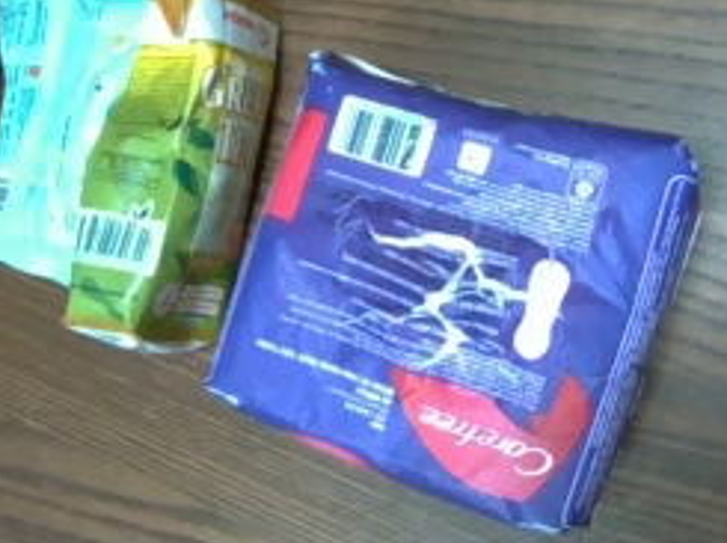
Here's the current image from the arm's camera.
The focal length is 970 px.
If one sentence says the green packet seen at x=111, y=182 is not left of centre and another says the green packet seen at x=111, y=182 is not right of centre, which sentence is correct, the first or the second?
the second
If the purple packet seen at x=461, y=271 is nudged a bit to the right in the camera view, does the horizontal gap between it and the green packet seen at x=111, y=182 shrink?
no
